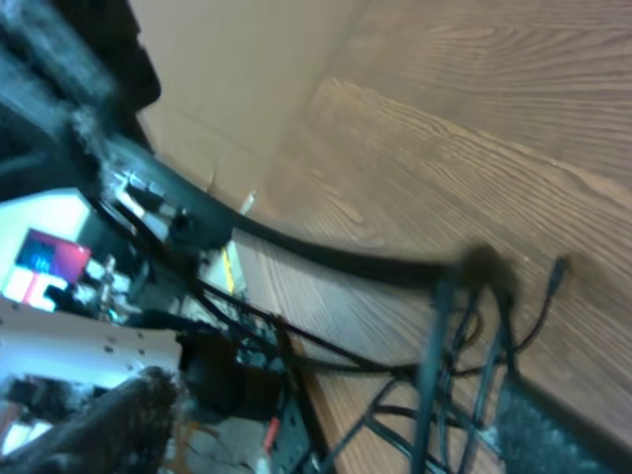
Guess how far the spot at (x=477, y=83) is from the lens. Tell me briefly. Estimated at 49 centimeters.
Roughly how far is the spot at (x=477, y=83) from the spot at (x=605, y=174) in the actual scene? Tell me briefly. Somewhere around 22 centimeters.
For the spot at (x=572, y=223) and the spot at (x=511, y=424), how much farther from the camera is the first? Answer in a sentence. My estimate is 24 centimeters.
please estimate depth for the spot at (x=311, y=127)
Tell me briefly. Roughly 88 centimeters from the viewpoint.
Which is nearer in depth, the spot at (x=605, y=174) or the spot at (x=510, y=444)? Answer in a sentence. The spot at (x=510, y=444) is nearer.
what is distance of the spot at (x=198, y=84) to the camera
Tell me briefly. 89 centimeters, roughly.
